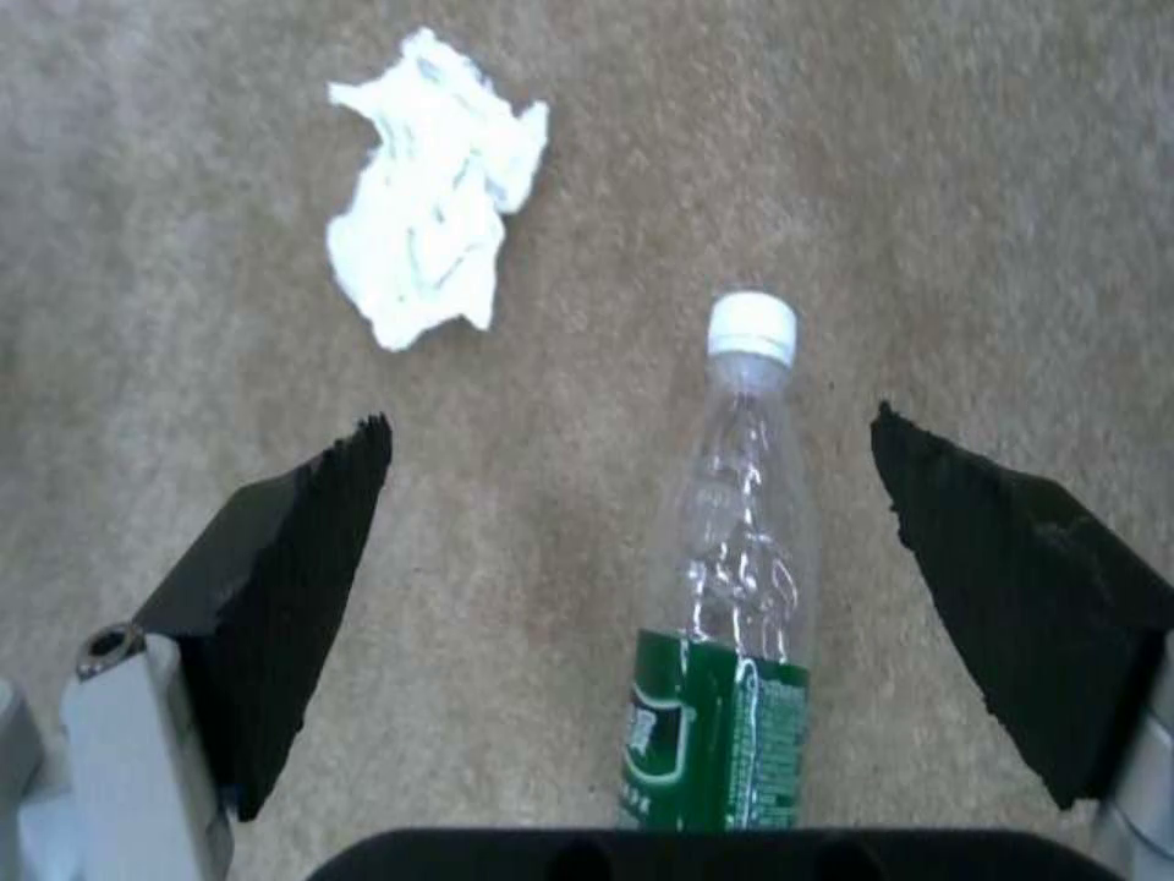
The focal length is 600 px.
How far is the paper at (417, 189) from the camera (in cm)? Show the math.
Actual size ≈ 8.3 cm
Edges: (353, 188), (530, 191)
Size in the image = √((530 − 353)² + (191 − 188)²) = 177 px
Distance = focal length × actual size ÷ size in the image = 600 × 8.3 ÷ 177 = 28.1 cm
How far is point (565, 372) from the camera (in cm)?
25.7
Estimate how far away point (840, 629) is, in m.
0.224
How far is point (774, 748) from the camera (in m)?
0.178
